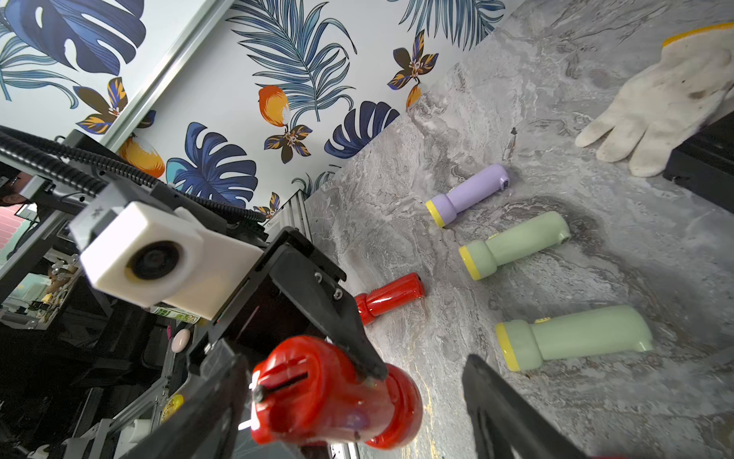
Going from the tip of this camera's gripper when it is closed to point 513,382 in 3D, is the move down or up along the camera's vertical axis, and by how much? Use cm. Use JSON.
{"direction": "down", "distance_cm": 11.2}

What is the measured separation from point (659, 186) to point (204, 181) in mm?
825

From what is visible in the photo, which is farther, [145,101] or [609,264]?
[145,101]

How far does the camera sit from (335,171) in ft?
2.493

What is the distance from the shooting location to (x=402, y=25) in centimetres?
58.8

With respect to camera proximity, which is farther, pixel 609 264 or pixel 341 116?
pixel 341 116

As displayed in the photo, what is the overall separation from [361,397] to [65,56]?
0.712 metres

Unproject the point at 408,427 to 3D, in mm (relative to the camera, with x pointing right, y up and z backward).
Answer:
(29, -103, -141)

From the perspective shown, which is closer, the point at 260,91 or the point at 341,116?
the point at 260,91

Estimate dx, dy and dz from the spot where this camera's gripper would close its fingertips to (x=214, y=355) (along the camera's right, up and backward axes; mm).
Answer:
(-78, -16, -45)

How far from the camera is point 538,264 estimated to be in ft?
1.056

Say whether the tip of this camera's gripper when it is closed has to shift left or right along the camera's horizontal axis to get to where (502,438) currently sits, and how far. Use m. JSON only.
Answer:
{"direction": "right", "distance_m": 0.045}

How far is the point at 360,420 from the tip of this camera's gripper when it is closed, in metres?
0.035

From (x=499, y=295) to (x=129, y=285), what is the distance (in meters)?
0.364

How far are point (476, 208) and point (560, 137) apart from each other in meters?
0.152

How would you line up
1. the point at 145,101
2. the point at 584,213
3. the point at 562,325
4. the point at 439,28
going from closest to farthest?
the point at 562,325 → the point at 584,213 → the point at 145,101 → the point at 439,28

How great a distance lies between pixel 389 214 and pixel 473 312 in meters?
0.234

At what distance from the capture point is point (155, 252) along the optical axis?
11.3cm

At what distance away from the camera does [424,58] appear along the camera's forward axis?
2.115 feet

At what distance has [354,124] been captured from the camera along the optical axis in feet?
2.271

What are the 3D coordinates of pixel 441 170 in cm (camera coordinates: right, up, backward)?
(16.3, 9.7, -48.8)

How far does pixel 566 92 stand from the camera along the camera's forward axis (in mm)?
410

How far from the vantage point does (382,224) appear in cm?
51.2

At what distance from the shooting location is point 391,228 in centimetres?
49.3

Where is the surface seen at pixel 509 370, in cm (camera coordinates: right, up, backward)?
(17.4, -15.4, -29.1)

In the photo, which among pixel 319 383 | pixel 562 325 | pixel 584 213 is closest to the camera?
pixel 319 383

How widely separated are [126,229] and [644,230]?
44.4 centimetres
